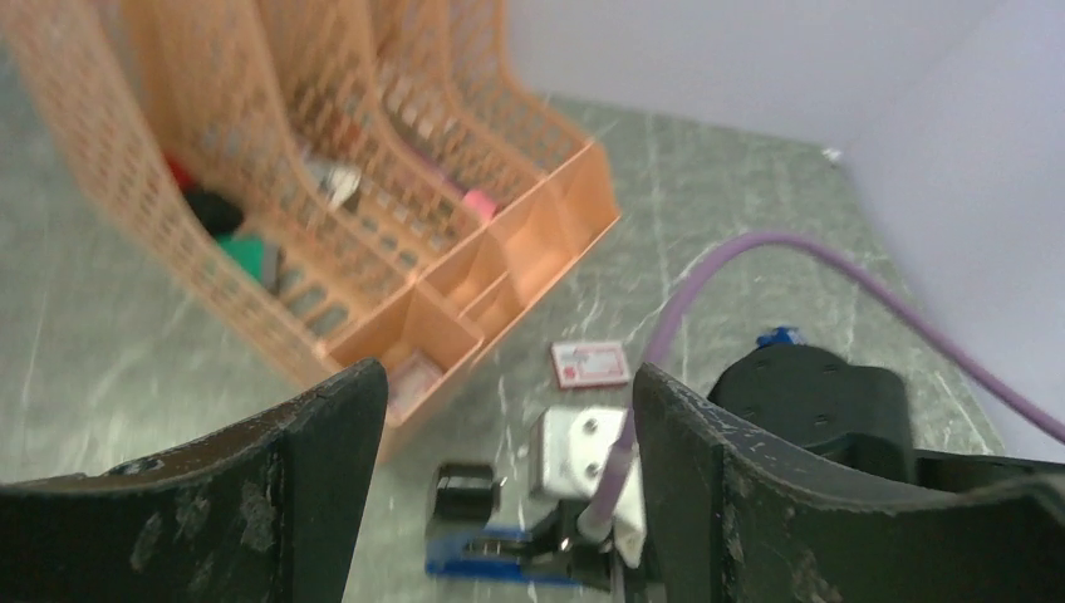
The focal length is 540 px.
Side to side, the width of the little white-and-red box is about 40 millimetres.
